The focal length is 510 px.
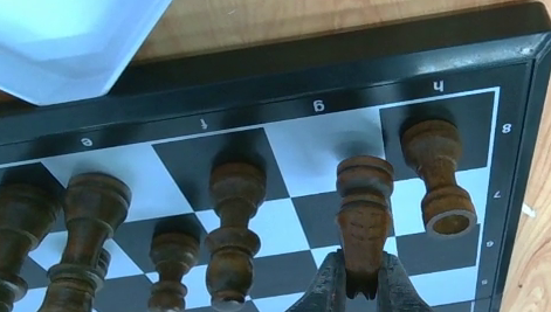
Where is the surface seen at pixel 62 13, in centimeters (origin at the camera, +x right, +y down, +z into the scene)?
(-5.0, -3.4, 13.5)

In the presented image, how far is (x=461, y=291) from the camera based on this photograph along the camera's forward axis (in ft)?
0.697

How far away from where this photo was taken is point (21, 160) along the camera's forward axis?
0.153 m

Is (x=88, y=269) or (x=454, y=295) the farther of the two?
(x=454, y=295)

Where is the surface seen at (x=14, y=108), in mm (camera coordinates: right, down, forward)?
(-67, -12, 148)

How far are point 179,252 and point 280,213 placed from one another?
3.6 centimetres

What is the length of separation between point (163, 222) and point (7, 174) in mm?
45

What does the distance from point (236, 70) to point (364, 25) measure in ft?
0.117

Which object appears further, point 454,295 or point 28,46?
point 454,295

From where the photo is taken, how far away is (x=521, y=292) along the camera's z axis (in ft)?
0.809

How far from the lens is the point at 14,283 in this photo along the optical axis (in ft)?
0.472

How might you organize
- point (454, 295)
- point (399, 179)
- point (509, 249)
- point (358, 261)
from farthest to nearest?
point (454, 295) → point (509, 249) → point (399, 179) → point (358, 261)

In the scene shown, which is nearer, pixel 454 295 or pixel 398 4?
pixel 398 4

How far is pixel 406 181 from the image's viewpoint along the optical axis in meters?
0.156

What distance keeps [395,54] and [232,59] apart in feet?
0.139

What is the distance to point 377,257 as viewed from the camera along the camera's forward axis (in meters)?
0.127

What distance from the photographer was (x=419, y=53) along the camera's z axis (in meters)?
0.124

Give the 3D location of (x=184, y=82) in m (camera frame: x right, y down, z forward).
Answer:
(-0.022, -0.018, 0.136)

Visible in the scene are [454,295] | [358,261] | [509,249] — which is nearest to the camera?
[358,261]

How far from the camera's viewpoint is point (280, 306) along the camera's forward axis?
0.219 meters

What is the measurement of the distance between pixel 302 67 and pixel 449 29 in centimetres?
3.8

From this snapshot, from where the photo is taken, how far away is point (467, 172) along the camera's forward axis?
15.3cm
